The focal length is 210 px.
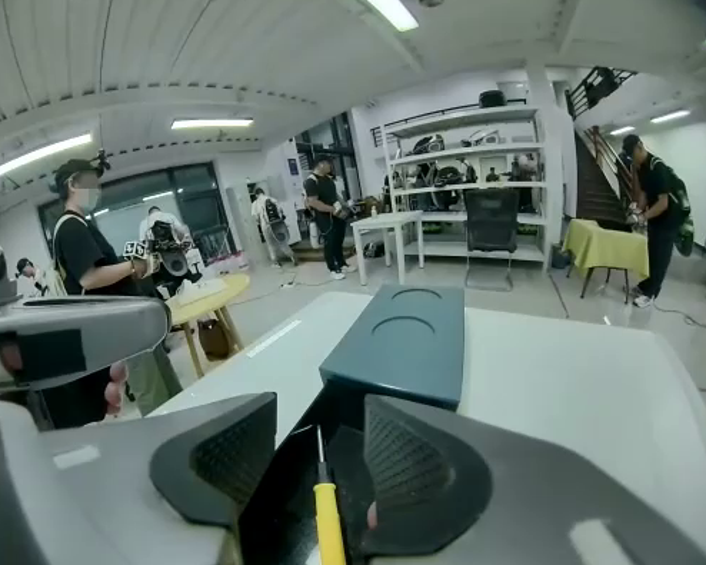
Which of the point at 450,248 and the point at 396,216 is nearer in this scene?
the point at 396,216

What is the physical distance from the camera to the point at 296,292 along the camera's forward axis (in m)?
2.850

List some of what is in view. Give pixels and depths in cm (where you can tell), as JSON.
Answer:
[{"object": "yellow-handled screwdriver", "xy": [329, 528]}, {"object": "teal cabinet", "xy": [399, 342], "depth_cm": 26.1}, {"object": "open black drawer", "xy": [280, 504]}]

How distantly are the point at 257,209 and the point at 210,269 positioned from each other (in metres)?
1.545

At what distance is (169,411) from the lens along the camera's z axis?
248mm

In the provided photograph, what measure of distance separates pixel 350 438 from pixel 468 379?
0.172m

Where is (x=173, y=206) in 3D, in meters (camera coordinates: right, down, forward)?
(-3.763, -1.699, 3.588)

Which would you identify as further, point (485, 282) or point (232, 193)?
point (232, 193)

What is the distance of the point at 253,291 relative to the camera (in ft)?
10.453

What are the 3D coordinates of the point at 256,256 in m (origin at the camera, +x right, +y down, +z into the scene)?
(-2.061, -0.575, 4.358)

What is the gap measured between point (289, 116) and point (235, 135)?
1248mm

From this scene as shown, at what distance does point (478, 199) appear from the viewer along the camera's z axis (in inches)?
74.79

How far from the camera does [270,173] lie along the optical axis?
4812 mm

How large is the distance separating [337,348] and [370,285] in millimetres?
2434

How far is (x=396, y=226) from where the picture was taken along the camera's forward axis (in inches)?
86.03

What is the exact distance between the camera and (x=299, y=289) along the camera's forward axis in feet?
9.701

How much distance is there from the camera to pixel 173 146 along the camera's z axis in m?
3.024

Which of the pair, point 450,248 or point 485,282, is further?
point 450,248
